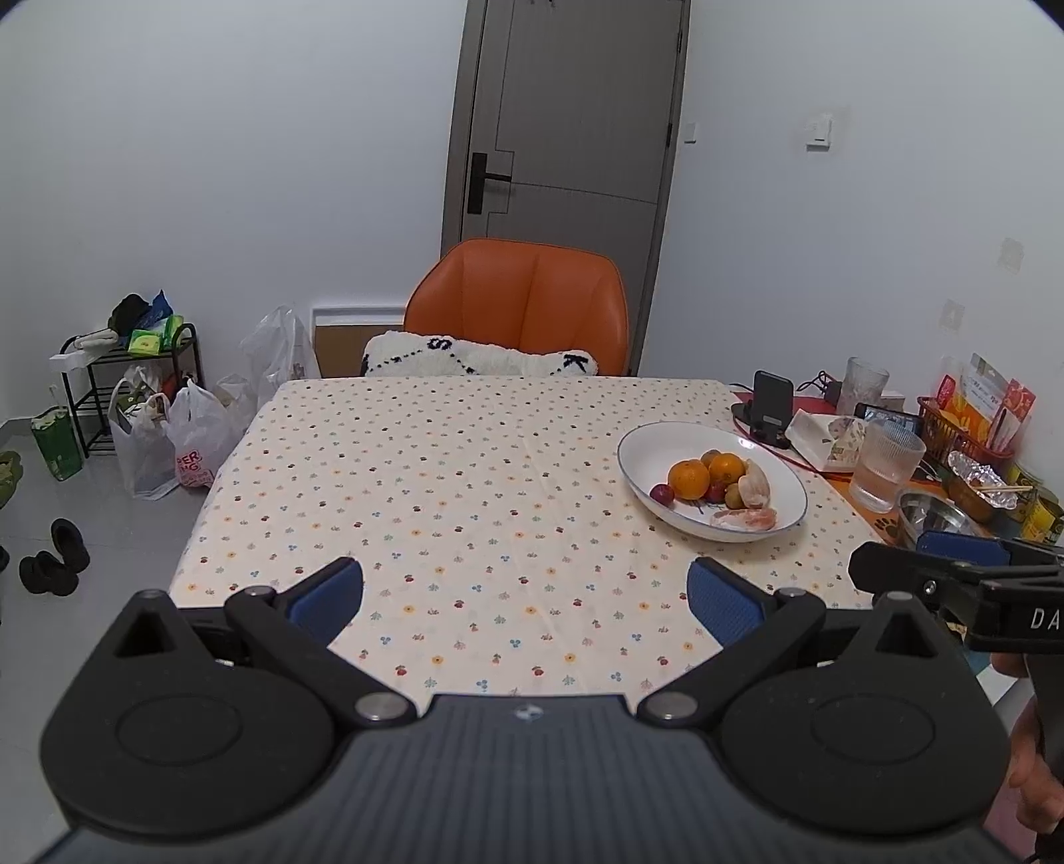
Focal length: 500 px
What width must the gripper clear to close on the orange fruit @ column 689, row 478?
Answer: 0.042 metres
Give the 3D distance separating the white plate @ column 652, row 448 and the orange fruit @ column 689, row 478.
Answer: 0.076 metres
